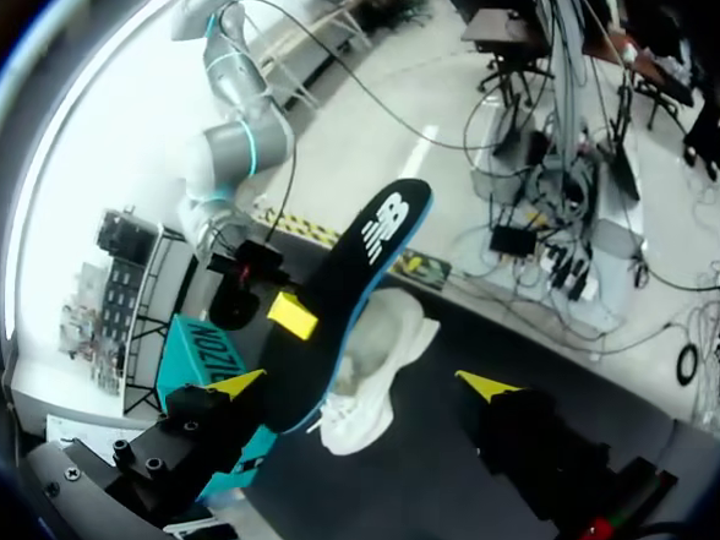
The 3D distance between pixel <446, 164> and the shoe at <382, 367> comes to 1398 mm.
Pixel <446, 164> has a depth from the camera of 1386 mm.
The picture puts the shoe at <382, 367> at a depth of 308 mm.
Looking through the camera, pixel <361, 494> is about 334 mm away.
Along the camera's viewing axis, the insole at <352, 299> is 195 mm out.
The direct distance between the insole at <352, 299> and pixel <235, 387> works out to 124 mm.
Along the camera's viewing axis, pixel <364, 116> is 2005 mm out.
The Euclidean distance from pixel <364, 116> to pixel <361, 494> measures 2424 mm.
